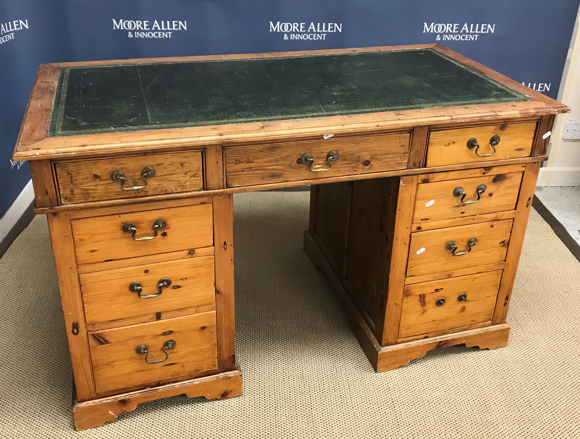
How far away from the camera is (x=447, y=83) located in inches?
72.0

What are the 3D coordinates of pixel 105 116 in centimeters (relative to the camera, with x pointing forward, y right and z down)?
(150, -49, -27)

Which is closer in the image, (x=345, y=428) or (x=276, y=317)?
(x=345, y=428)

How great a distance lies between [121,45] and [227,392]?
170 centimetres

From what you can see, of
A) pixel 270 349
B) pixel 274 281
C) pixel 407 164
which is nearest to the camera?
pixel 407 164

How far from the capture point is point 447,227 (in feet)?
5.87

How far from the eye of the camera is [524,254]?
2.62 m

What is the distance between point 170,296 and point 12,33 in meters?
1.66

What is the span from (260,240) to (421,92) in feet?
3.92

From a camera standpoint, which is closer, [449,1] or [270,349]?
[270,349]

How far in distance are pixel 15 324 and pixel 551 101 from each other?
1.99 meters

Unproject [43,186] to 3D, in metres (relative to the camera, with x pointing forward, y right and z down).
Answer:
(1.35, -0.59, -0.08)

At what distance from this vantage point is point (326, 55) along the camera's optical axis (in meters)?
2.12

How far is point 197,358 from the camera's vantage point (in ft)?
5.69

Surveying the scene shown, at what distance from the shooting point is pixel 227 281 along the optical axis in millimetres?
1661

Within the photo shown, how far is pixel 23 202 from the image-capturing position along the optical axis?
277cm

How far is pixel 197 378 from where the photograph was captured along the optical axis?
5.79 feet

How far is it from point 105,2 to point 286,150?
1.55 meters

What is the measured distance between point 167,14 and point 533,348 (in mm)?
2089

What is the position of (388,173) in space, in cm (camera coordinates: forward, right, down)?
(163, 28, -13)

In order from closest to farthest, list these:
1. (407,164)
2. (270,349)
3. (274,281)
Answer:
(407,164) < (270,349) < (274,281)

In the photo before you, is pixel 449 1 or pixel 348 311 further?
pixel 449 1

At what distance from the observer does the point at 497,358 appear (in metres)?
2.01
